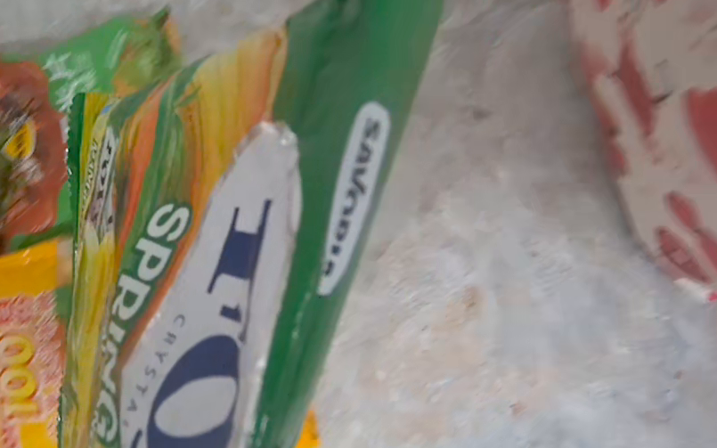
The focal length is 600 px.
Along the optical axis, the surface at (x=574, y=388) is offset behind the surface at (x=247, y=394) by 314 millimetres.
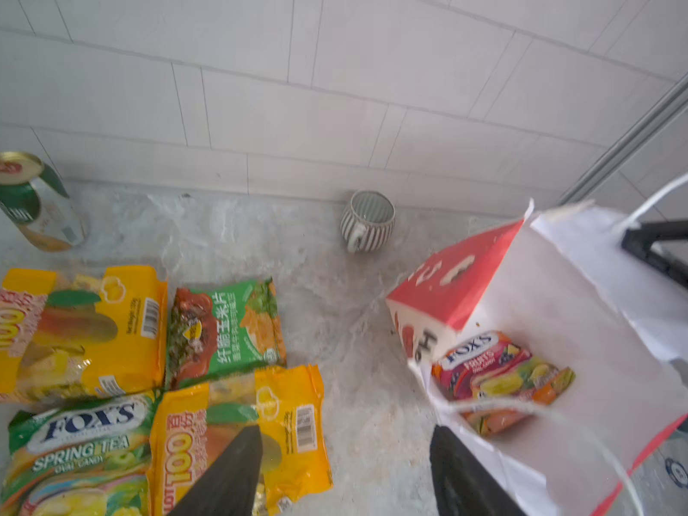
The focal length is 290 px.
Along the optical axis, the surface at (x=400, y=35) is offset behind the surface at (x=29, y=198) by 96 millimetres.
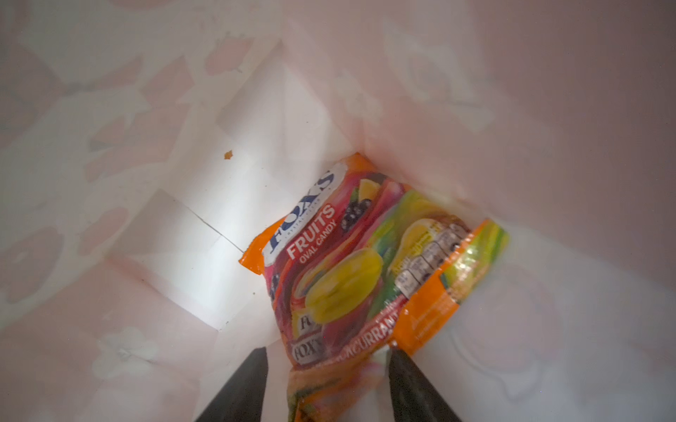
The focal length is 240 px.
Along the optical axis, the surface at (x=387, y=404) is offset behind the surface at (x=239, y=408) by 32 millimetres.
